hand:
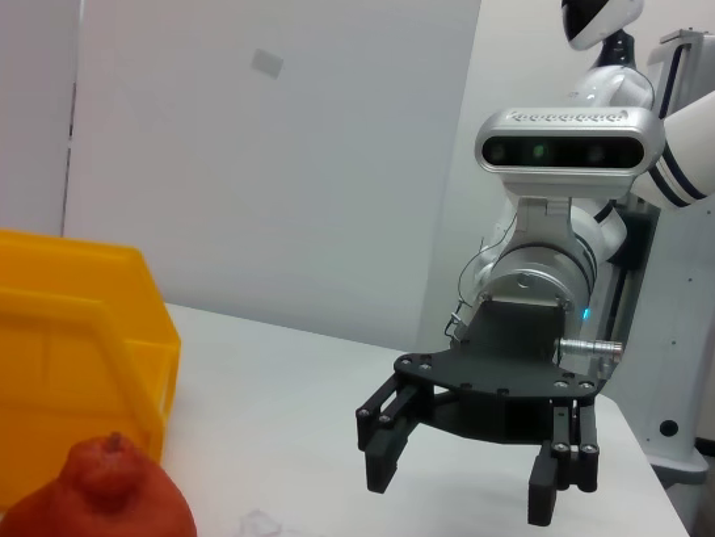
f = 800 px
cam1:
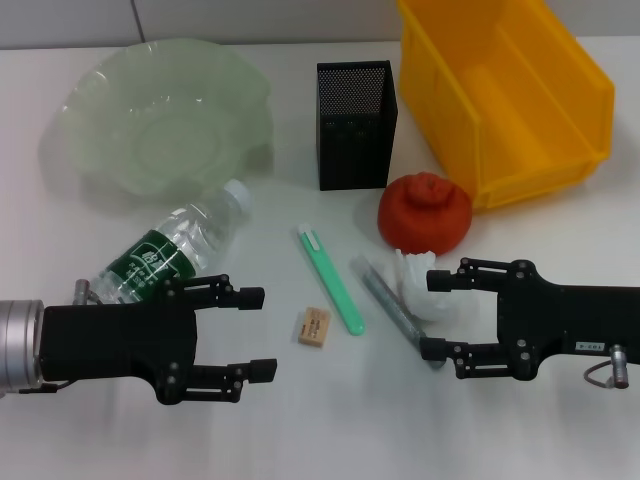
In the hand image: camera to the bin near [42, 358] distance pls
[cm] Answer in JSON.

{"value_cm": 39.2}

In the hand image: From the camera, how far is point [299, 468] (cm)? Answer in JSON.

{"value_cm": 52.2}

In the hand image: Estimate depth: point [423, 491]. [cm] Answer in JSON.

{"value_cm": 52.2}

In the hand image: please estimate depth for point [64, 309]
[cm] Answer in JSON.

{"value_cm": 38.4}

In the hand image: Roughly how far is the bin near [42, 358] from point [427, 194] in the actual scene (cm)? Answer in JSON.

{"value_cm": 52.2}

